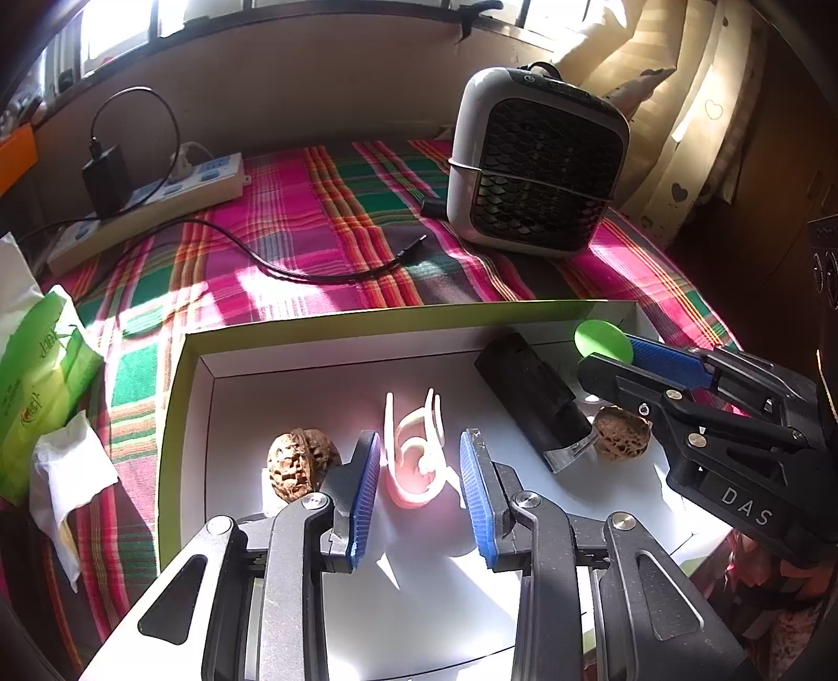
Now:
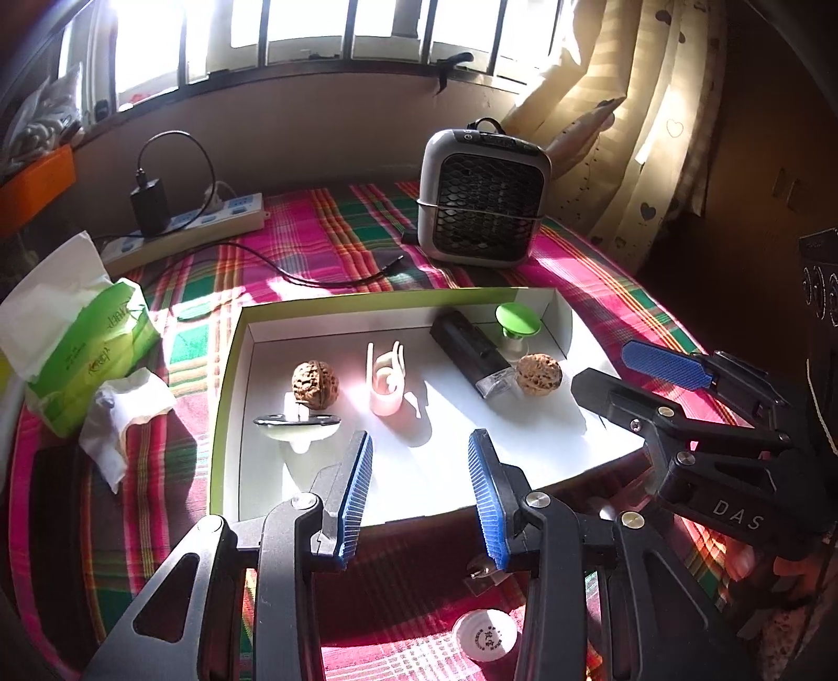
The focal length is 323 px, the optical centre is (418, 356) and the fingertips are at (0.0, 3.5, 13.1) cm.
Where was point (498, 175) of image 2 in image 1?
[566, 135]
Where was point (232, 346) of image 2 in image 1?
[172, 396]
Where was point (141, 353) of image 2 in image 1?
[79, 390]
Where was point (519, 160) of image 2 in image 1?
[594, 118]
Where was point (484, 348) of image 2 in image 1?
[559, 401]
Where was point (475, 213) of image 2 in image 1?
[532, 184]
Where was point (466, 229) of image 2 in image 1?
[517, 204]
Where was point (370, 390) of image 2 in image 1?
[391, 472]
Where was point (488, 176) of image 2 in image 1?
[554, 134]
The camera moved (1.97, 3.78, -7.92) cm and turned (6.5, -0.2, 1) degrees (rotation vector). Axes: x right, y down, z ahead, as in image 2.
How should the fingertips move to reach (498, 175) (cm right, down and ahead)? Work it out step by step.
Same point in image 1: (566, 135)
Lens distortion: too large to triangulate
Depth ≈ 23.8 cm
Right of the camera ≈ 6.8 cm
Down from the camera ≈ -15.4 cm
Offset = (right, down, depth) - fingertips = (6.8, -15.4, 23.8) - (0.0, 3.5, 13.1) = (6.8, -18.9, 10.7) cm
Between the fingers? no
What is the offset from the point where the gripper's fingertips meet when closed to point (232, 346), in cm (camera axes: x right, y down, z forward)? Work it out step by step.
Same point in image 1: (172, 396)
Lens distortion: too large to triangulate
Depth ≈ 17.0 cm
Right of the camera ≈ -11.1 cm
Down from the camera ≈ -0.6 cm
Offset = (right, down, depth) - fingertips = (-11.1, -0.6, 17.0) - (0.0, 3.5, 13.1) = (-11.1, -4.1, 3.9) cm
Between the fingers? no
